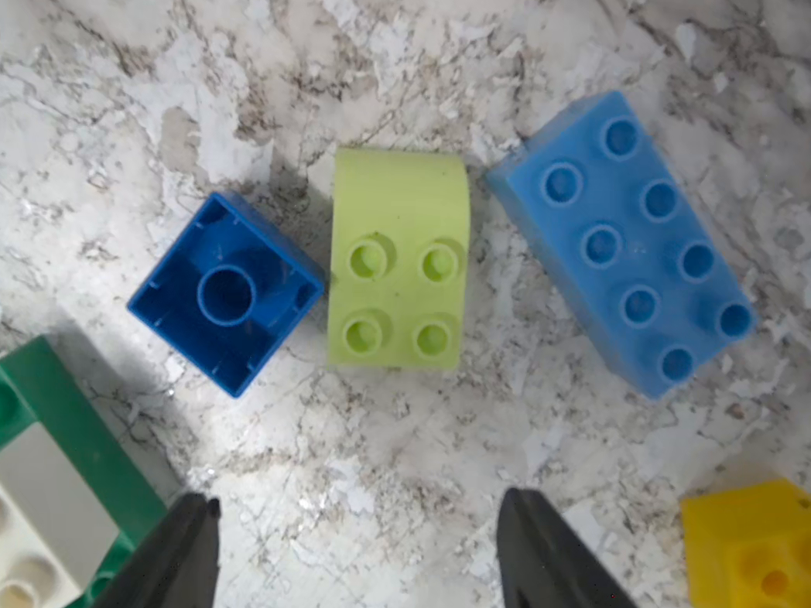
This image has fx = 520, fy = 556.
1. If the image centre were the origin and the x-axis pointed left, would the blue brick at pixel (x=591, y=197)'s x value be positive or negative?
negative
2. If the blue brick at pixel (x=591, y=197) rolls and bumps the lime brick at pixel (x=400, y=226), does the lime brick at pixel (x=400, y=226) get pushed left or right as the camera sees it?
left
